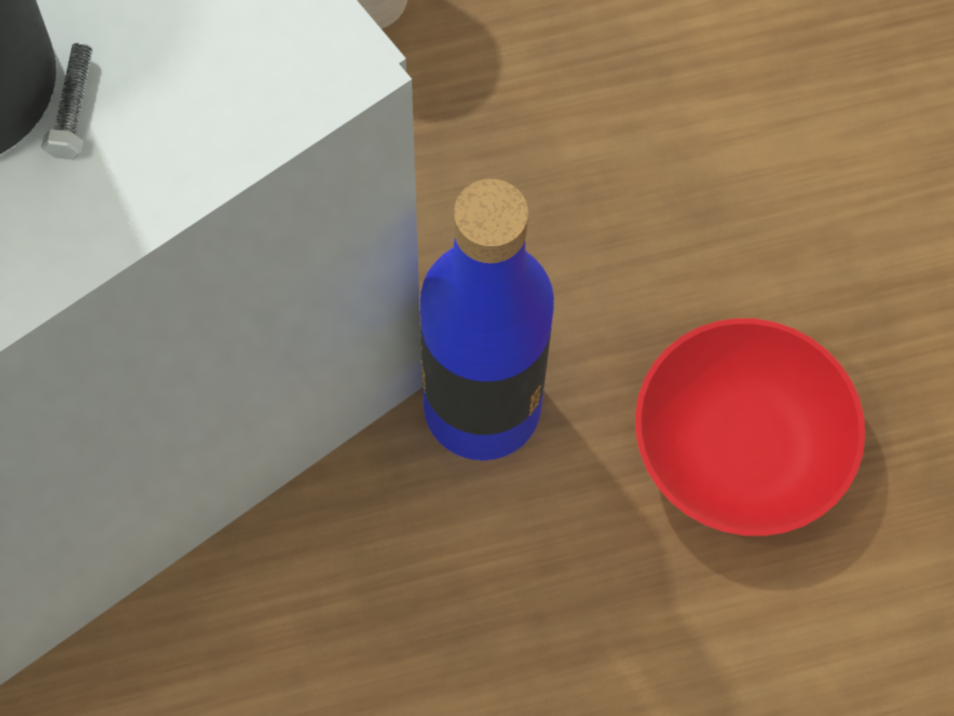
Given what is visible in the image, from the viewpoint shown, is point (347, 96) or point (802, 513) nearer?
point (347, 96)

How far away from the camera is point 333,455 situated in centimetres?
103.1

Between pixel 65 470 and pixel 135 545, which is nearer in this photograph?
pixel 65 470

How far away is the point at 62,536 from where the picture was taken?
34.71 inches

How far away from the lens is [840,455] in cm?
101.3

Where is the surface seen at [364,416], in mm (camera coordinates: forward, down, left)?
(1021, 29, 56)

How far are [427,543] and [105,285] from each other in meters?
0.340

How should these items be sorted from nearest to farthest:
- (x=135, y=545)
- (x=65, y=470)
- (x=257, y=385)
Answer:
(x=65, y=470)
(x=257, y=385)
(x=135, y=545)

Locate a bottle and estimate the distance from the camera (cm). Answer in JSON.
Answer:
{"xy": [485, 328], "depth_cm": 88.4}

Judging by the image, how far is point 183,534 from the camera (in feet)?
3.230

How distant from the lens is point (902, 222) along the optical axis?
3.546 feet

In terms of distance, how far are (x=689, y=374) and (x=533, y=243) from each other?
11.1cm

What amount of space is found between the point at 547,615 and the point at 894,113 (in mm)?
337

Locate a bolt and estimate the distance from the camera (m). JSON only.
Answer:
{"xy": [70, 106], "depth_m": 0.725}

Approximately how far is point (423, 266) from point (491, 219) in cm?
24.6

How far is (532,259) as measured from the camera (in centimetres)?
89.7

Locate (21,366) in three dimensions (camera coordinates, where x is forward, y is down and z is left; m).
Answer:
(0.722, 0.003, 0.161)

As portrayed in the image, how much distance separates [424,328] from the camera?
3.004ft

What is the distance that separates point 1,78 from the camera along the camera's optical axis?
0.687 metres
